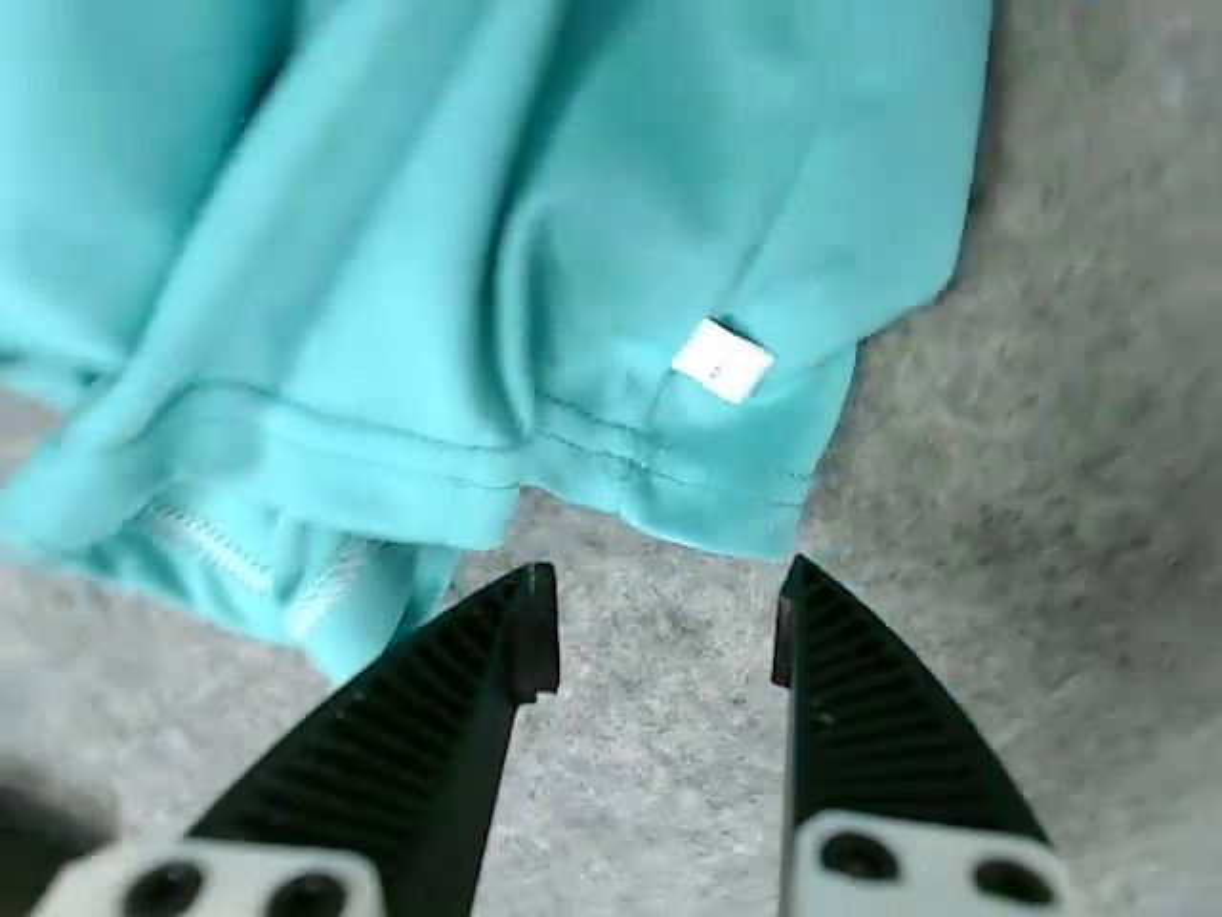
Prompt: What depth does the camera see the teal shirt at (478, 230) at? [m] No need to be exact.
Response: Approximately 0.14 m

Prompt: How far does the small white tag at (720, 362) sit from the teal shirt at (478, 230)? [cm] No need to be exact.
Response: Approximately 5 cm

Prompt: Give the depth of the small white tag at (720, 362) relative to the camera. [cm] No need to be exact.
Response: Approximately 17 cm

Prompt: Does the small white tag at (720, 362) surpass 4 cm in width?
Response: No

